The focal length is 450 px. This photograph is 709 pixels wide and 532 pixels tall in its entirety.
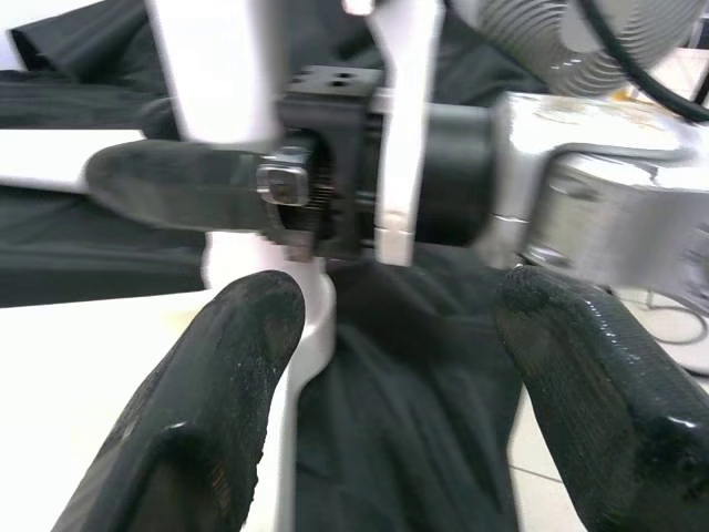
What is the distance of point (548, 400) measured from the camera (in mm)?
77

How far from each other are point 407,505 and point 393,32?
0.147 m

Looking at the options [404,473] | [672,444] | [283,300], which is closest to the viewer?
[672,444]

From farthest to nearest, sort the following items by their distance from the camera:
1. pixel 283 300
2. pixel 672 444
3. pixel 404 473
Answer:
1. pixel 404 473
2. pixel 283 300
3. pixel 672 444

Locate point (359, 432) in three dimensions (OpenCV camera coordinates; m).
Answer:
(0.000, 0.064, 0.173)

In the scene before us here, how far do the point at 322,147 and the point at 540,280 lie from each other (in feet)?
0.196

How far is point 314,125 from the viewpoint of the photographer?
108 mm

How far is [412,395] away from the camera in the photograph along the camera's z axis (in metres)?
0.187

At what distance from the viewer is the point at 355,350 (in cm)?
20.3

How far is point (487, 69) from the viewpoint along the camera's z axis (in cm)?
42.2

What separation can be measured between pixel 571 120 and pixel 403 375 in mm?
122

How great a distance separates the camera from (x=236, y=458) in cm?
6.3

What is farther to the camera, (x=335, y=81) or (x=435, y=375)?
(x=435, y=375)

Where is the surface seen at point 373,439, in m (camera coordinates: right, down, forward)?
(0.005, 0.067, 0.172)

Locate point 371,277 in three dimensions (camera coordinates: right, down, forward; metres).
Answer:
(0.006, 0.006, 0.238)

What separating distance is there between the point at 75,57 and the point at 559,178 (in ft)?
1.598

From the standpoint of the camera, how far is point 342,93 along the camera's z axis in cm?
10.7

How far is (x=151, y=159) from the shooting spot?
0.378 ft

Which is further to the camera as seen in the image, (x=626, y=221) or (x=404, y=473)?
(x=404, y=473)

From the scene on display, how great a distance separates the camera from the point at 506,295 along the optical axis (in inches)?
3.83

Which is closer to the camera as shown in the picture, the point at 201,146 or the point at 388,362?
the point at 201,146

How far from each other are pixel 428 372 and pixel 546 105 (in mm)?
119

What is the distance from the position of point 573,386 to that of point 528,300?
20 mm
